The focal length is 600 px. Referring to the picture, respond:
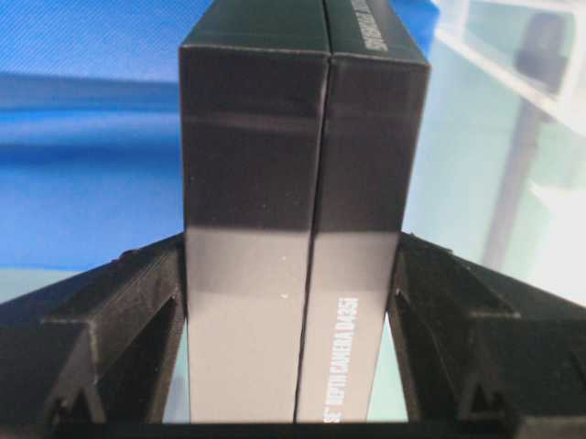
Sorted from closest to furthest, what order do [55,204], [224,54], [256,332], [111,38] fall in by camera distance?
[224,54] → [256,332] → [111,38] → [55,204]

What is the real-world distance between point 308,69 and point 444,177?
0.166 meters

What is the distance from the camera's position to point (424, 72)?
10.7 centimetres

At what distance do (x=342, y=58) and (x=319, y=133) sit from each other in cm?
1.5

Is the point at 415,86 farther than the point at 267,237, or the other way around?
the point at 267,237

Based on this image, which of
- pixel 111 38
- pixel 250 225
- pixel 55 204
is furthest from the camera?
pixel 55 204

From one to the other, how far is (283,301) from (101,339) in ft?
0.182

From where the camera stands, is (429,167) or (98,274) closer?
(98,274)

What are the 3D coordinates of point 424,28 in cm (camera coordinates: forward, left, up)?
(25.4, -5.8, 8.5)

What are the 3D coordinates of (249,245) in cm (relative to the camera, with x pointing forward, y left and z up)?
(13.1, 0.9, -0.4)

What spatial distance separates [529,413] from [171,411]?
325 mm

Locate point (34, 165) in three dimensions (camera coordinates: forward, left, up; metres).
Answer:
(0.276, 0.118, 0.029)

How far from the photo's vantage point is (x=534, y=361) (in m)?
0.080

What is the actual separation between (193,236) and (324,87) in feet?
0.142

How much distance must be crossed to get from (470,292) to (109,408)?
0.237ft

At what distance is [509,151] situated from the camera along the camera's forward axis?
0.691ft

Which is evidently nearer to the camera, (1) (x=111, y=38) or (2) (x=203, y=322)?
(2) (x=203, y=322)

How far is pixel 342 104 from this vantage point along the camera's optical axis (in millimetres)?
111

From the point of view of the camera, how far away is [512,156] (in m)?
0.209

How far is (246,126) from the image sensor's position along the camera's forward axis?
113 millimetres

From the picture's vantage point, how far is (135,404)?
0.118 m

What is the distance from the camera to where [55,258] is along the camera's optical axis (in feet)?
0.972

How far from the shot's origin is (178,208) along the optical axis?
0.285 m
